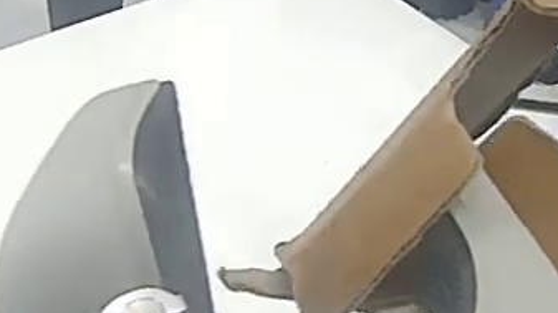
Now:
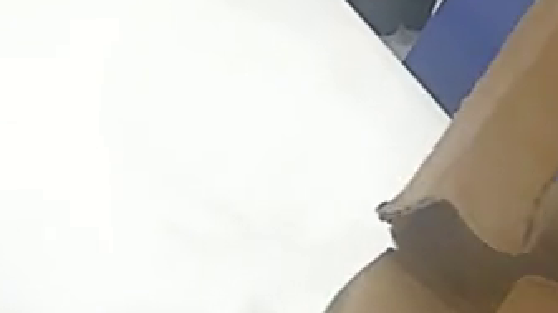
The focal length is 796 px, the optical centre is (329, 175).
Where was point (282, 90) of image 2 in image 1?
[365, 108]
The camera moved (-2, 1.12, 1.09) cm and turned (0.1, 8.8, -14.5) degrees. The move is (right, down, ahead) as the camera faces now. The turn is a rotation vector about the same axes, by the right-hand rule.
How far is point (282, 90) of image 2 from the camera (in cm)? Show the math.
In image 1: (365, 108)
Lens distortion: small
Corrected for the turn = (365, 108) rotated by (-0.1, -8.8, 14.5) degrees = (259, 105)
Parallax in x = 259 − 282 = -23 px
Pixels from centre = 259 − 329 = -70 px
Depth = (focal length × move right − pixels from centre × move ahead) / parallax = (796 × (-2) − (-70) × 1.09) / (-23) = (-1592 − (-76.3)) / (-23) = -1515.7 / (-23) = 65.9 cm
